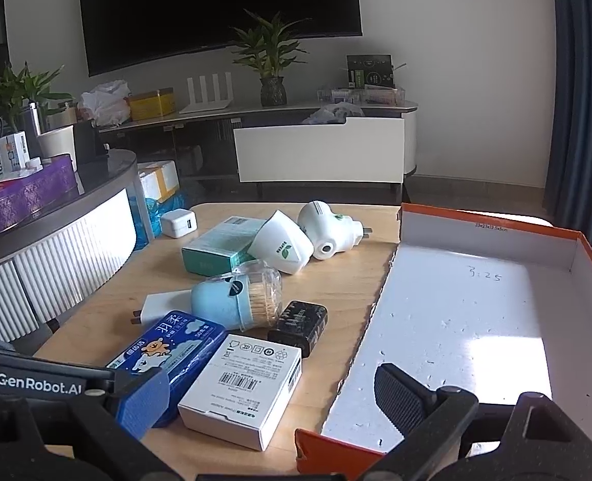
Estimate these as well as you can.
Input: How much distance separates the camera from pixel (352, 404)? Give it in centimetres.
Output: 23.7 cm
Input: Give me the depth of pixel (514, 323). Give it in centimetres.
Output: 29.6 cm
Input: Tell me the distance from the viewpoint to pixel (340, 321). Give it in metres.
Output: 0.325 m
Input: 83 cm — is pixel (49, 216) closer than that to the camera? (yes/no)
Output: yes
